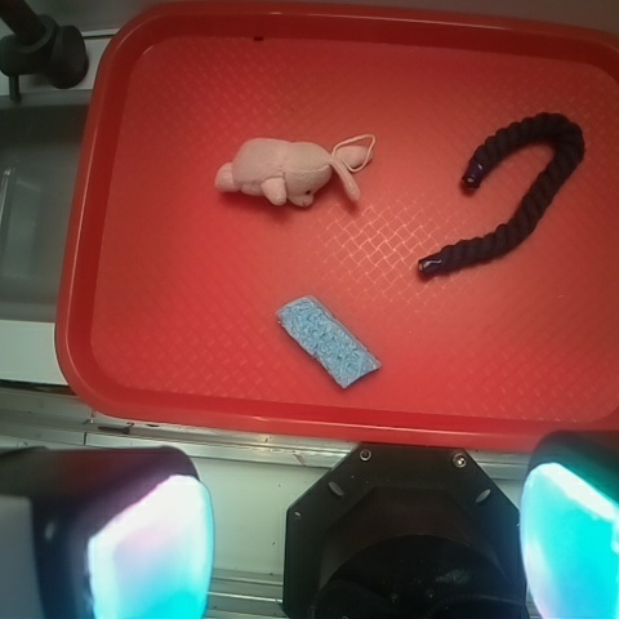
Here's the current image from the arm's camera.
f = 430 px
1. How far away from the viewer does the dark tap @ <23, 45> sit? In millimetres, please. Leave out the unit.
293
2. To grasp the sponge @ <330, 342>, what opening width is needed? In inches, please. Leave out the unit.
1.1
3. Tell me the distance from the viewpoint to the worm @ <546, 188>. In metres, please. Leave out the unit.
0.290
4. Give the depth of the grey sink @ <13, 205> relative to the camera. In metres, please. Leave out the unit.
0.318
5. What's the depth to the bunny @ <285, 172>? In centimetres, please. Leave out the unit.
26.8
